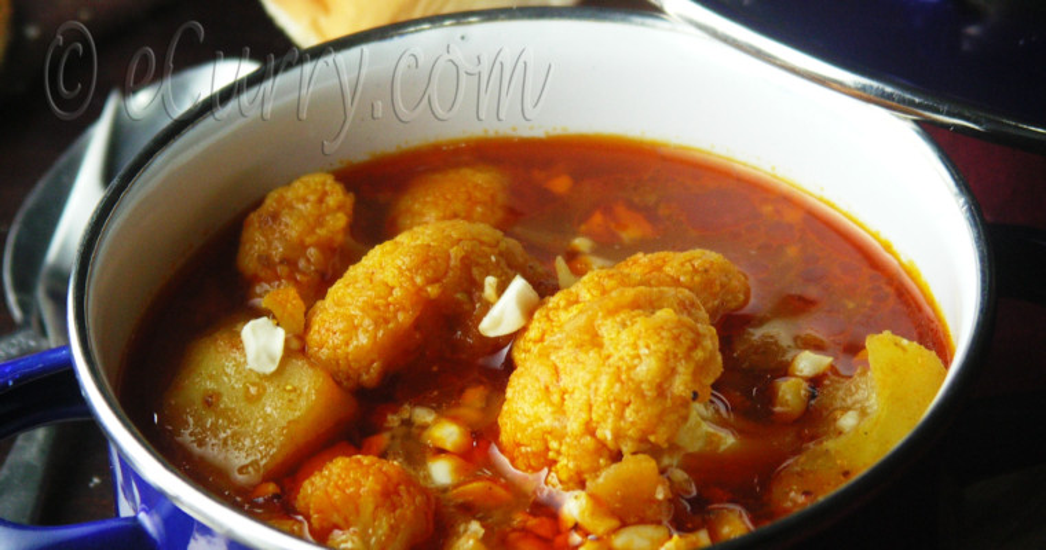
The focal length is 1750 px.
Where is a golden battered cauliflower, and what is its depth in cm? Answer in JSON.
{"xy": [617, 363], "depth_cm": 28.6}
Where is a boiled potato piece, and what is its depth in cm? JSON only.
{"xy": [251, 409], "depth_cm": 30.9}
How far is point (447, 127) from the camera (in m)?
0.388
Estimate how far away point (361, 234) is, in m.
0.360
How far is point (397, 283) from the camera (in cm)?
31.6
